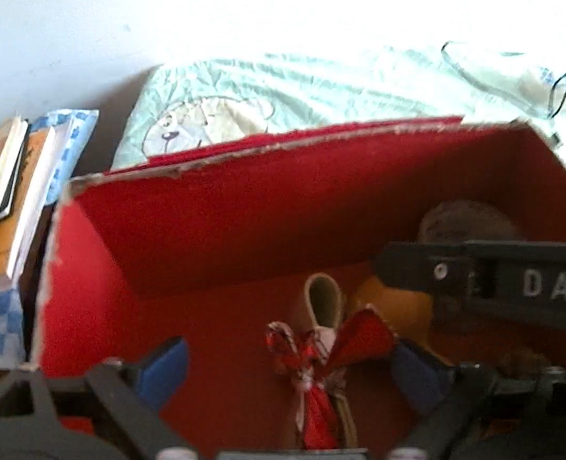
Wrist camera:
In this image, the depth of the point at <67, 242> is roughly 18.3 cm.
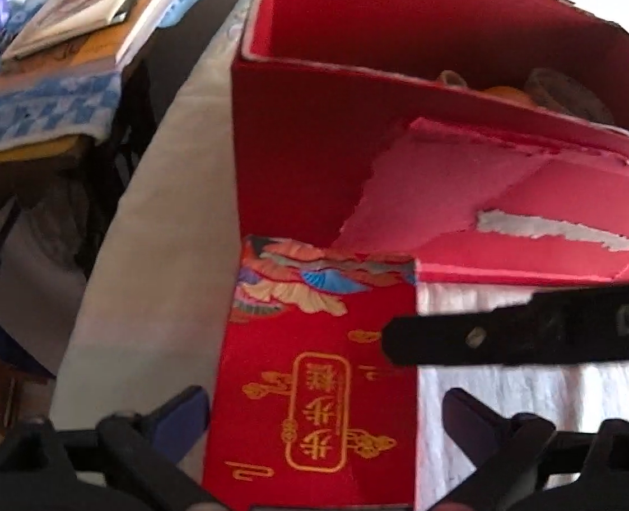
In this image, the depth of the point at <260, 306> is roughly 16.9 cm.
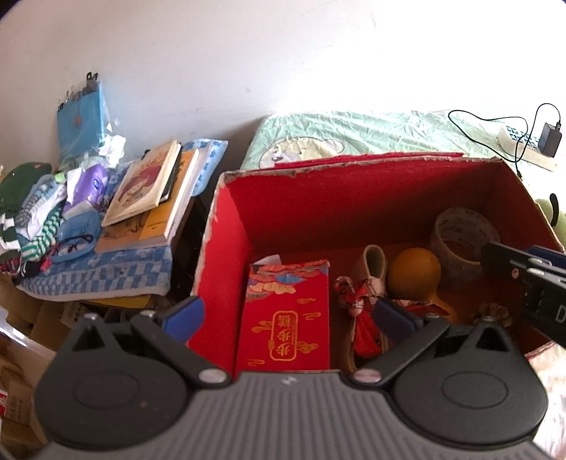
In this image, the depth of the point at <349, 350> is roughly 19.6 cm.
